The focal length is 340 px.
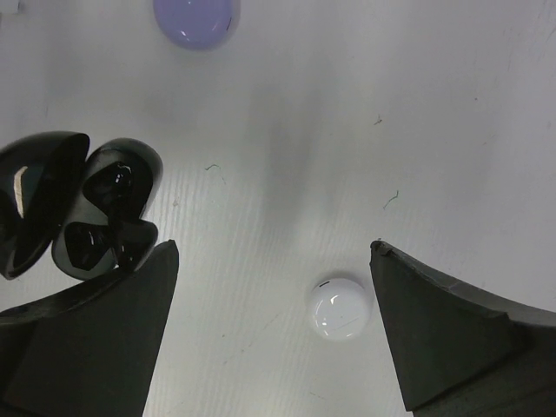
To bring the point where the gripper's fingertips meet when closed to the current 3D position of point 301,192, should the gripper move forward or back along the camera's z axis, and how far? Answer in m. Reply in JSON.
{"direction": "forward", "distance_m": 0.104}

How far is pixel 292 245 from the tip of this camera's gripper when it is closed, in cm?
11.3

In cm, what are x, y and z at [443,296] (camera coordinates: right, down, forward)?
(4.2, 2.2, 8.6)

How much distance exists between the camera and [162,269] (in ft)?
0.422

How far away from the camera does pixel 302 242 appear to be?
0.261 metres

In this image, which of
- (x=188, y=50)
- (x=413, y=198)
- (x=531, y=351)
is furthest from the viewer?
(x=413, y=198)

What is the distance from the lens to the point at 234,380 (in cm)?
28.4

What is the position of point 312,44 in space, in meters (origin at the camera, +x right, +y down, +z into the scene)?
(0.024, -0.114, 0.233)

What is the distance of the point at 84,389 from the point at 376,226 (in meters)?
0.220

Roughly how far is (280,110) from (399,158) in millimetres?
94

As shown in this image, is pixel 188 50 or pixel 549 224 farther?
pixel 549 224

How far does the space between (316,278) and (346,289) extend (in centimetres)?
2.5

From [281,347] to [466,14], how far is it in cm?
28.3

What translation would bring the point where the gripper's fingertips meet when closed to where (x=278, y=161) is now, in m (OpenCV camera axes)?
(0.002, -0.052, 0.099)

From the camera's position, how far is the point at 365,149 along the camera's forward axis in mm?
248

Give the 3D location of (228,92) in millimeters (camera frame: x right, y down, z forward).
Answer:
(-35, -82, 238)

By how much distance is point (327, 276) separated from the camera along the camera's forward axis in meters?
0.267

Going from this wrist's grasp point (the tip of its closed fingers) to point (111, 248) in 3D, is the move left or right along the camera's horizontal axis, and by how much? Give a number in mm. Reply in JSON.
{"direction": "left", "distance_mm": 49}

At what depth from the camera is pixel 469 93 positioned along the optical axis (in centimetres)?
24.1

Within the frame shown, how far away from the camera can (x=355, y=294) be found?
25.3 centimetres

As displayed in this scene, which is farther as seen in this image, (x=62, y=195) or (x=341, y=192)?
(x=341, y=192)

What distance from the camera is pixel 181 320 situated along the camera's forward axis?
27.2cm

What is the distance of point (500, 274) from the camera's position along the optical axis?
10.63 inches

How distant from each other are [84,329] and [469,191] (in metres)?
0.264

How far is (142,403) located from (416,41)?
261 millimetres

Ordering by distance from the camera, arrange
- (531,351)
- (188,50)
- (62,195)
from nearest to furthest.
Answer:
(531,351)
(62,195)
(188,50)

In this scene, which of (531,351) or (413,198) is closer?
(531,351)
